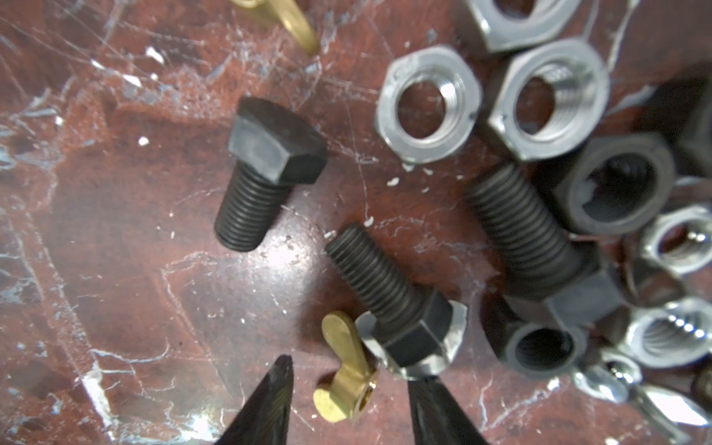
Query: Tell me the width of the small shiny silver nut @ [436, 65] in the real world. (Unit: centimetres)
Result: 2.4 centimeters
Query: i need the depth for the dark nut @ [606, 187]
(Unit: centimetres)
Result: 7.2 centimeters
